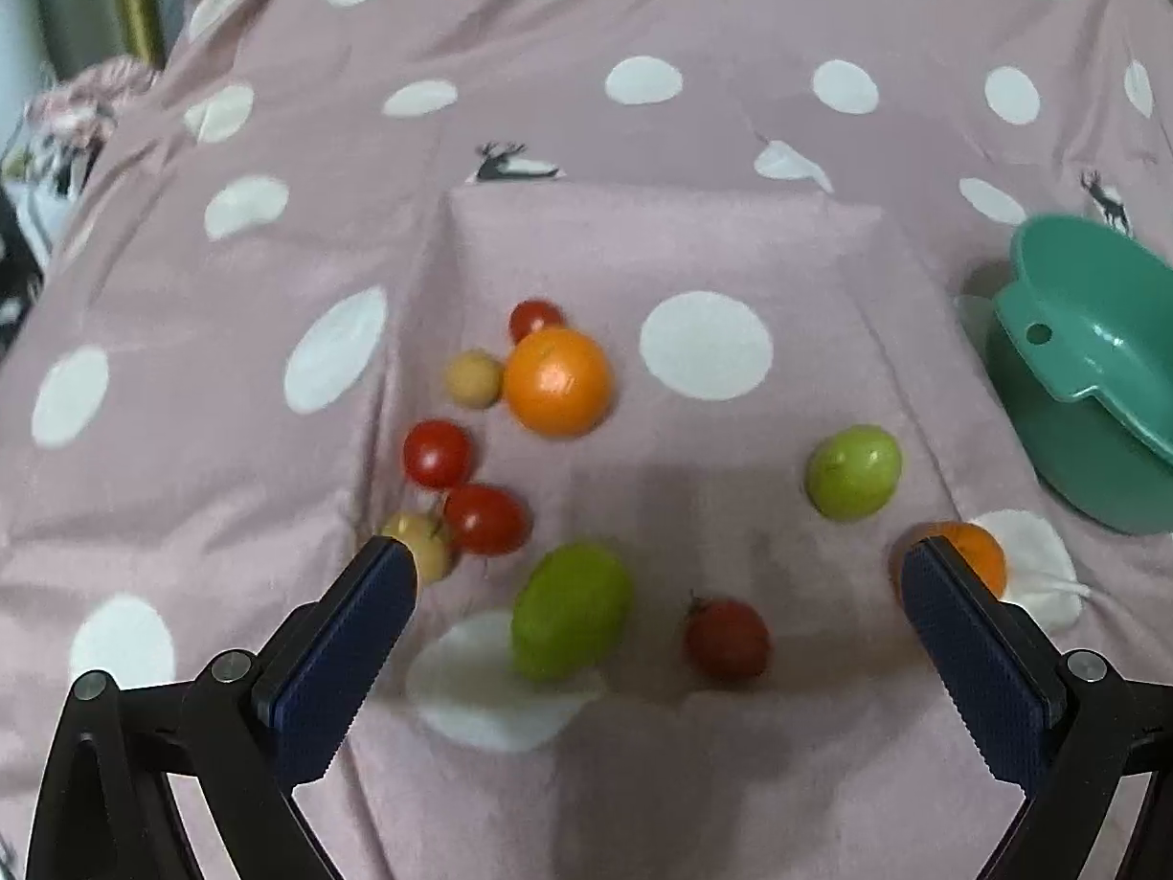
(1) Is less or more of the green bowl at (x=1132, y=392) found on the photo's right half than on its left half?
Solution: more
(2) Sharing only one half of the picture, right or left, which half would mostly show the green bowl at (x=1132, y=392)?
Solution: right
